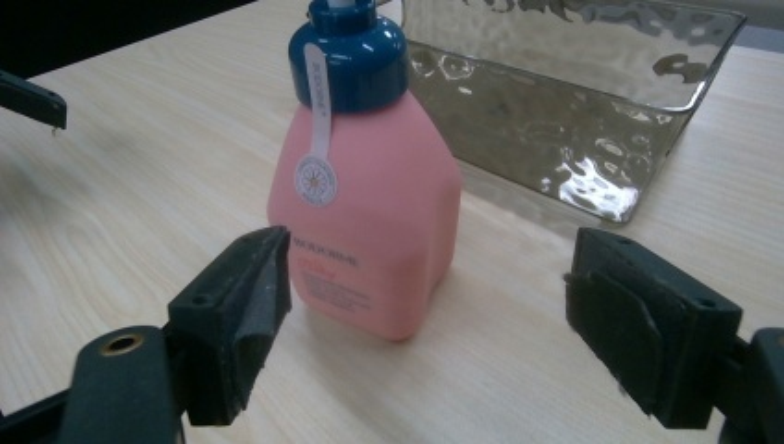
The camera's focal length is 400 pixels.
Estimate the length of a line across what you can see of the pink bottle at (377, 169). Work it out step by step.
Physical span ≈ 7.1 cm
Opposite edges: (279, 156), (459, 180)
Span in the image = √((459 - 279)² + (180 - 156)²) = 182 px
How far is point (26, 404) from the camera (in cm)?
18.3
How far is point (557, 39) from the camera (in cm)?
34.0
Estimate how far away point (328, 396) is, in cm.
17.7
